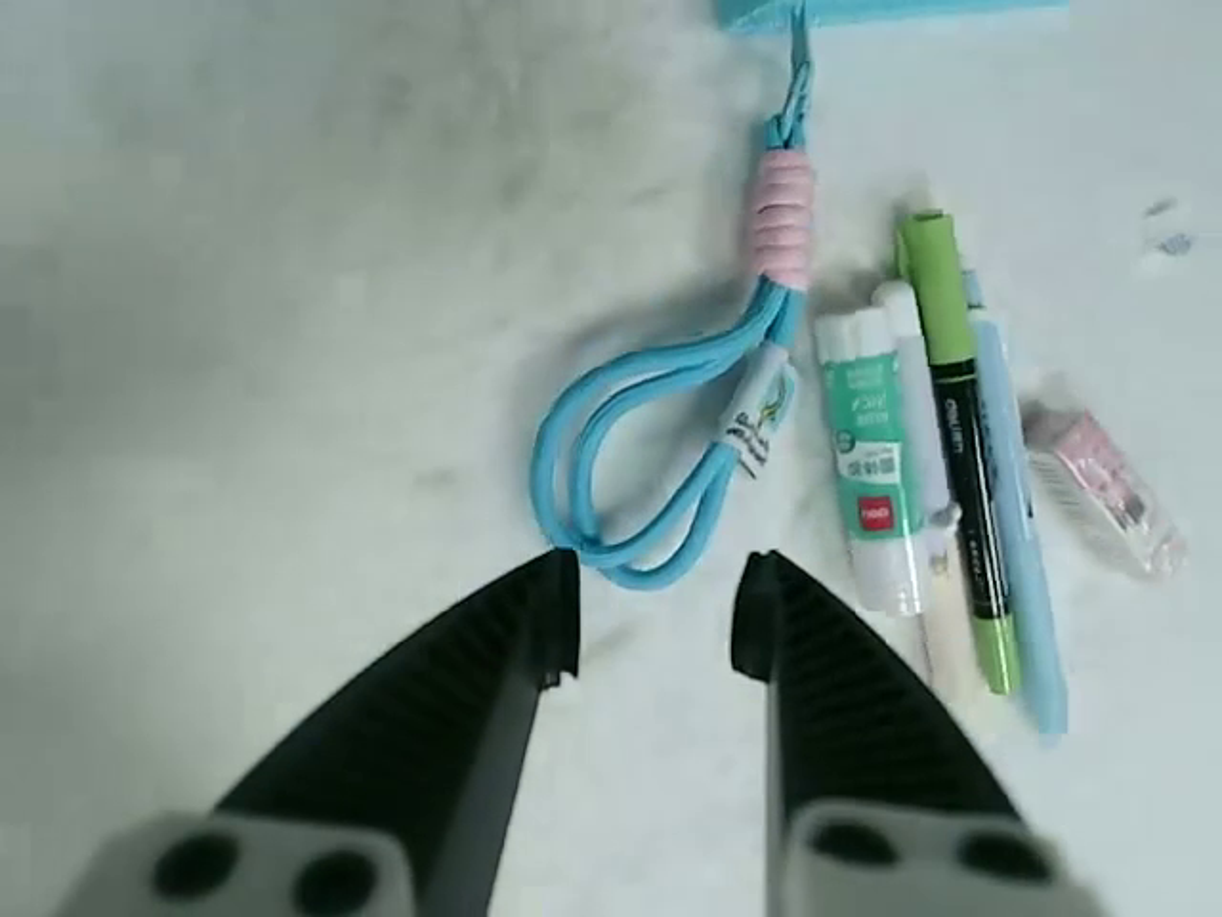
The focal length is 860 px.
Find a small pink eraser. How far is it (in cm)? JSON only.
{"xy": [1098, 488], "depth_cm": 25.9}
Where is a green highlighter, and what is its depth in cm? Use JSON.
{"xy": [957, 421], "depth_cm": 23.9}
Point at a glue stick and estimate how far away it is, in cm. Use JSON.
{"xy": [869, 461], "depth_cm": 22.5}
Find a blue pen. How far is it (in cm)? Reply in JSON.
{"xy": [1012, 516], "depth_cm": 24.7}
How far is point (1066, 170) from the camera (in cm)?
25.3
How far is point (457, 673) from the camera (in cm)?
10.7
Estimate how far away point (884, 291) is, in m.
0.230
